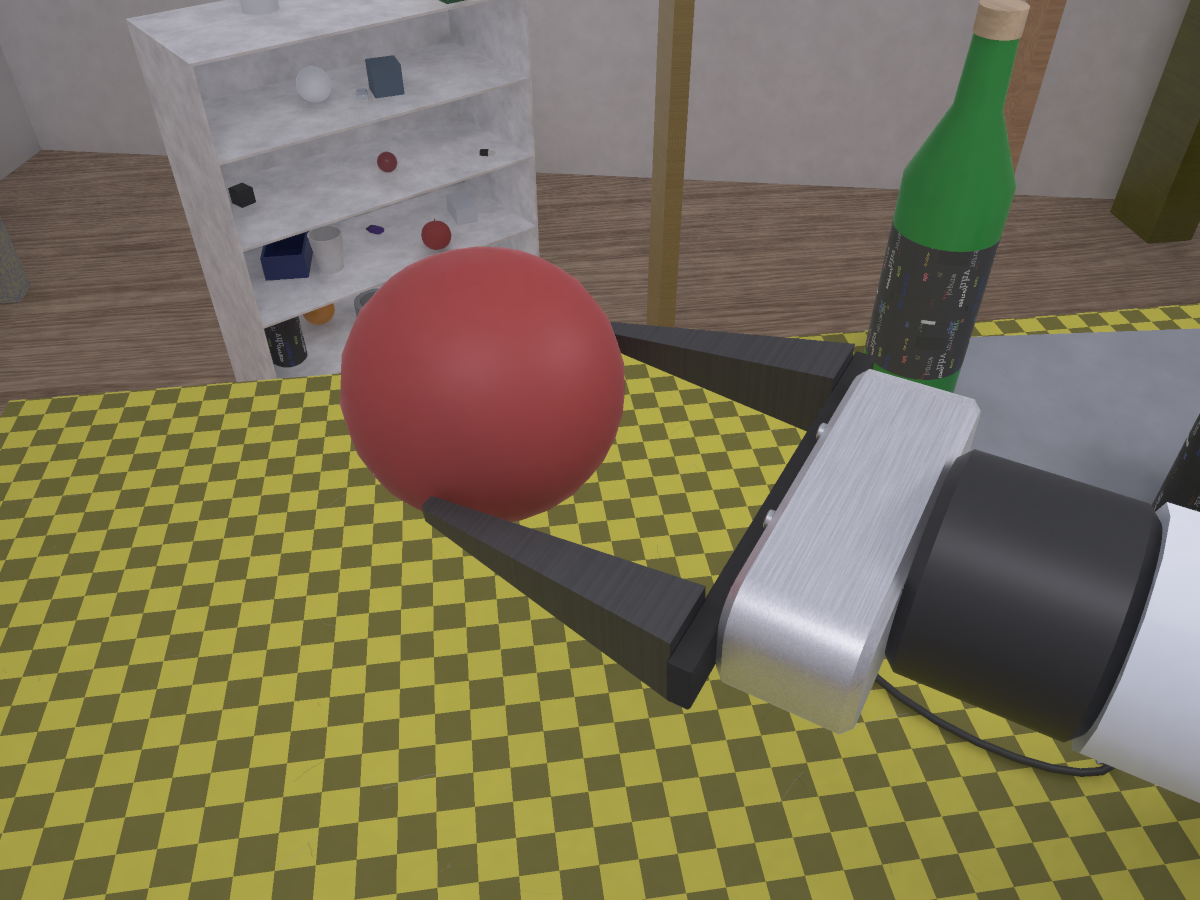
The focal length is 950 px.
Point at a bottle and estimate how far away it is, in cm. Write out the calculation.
Pixel: (950, 216)
Opposite edges: (903, 172), (1010, 203)
Apparent size = √((1010 - 903)² + (203 - 172)²) = 111 px
Actual size ≈ 7.4 cm
Depth = focal length · actual size / apparent size = 950 · 7.4 / 111 = 63.3 cm
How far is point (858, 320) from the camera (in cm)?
254.3
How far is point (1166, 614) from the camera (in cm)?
18.5
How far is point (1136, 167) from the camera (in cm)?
287.9
